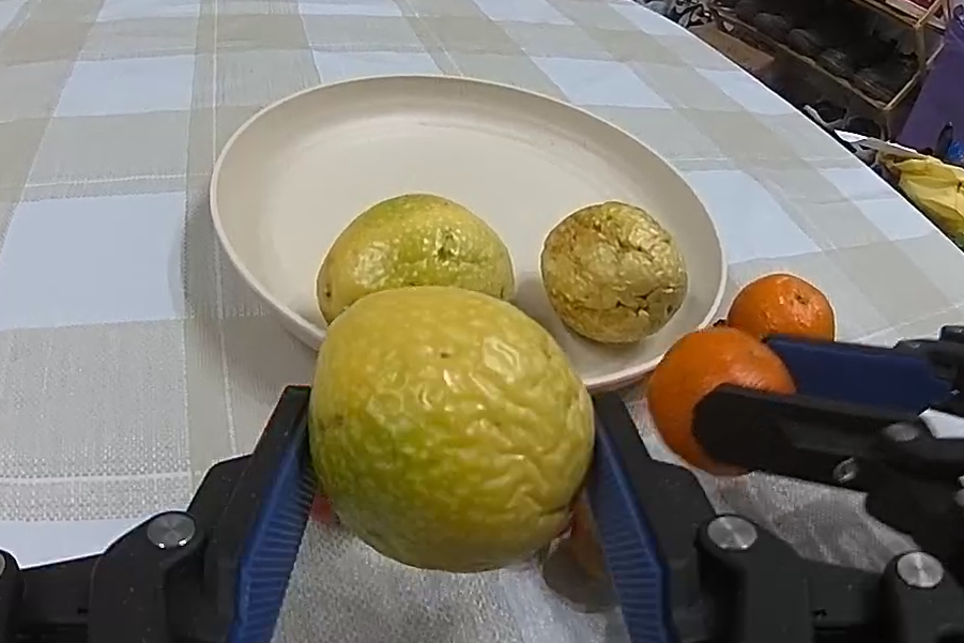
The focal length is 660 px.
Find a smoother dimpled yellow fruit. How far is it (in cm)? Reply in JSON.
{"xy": [411, 241], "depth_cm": 20.4}
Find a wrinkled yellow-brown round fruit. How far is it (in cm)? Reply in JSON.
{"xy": [446, 419], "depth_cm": 9.6}
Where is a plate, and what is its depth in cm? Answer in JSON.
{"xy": [523, 158], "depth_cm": 36.6}
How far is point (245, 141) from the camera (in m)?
0.29
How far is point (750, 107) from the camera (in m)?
0.53
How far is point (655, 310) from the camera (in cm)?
23.1
